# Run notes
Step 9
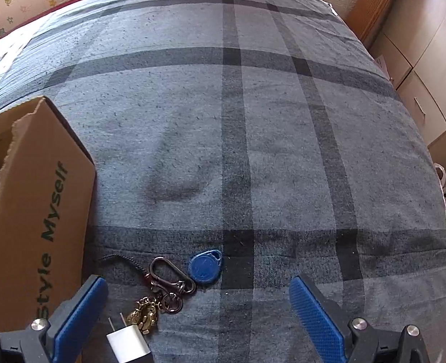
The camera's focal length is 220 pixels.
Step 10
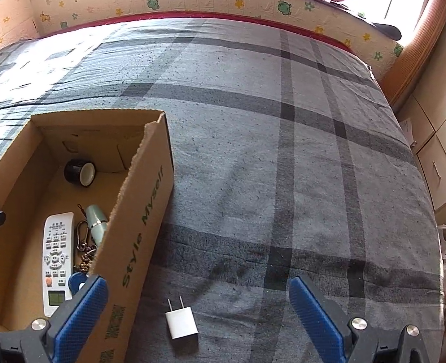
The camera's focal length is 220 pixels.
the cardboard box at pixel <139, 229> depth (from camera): 18.8 cm
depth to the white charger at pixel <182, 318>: 18.6 cm
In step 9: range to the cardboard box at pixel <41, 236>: 11.7 cm
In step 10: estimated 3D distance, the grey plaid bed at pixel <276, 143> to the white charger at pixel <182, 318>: 29.1 cm
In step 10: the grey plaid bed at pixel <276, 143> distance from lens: 35.7 cm
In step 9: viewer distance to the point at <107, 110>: 25.5 cm
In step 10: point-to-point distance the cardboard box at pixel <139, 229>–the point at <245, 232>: 13.0 cm
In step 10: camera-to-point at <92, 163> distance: 28.6 cm
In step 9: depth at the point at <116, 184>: 21.0 cm
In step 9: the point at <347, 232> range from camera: 20.0 cm
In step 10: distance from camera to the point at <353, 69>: 59.2 cm
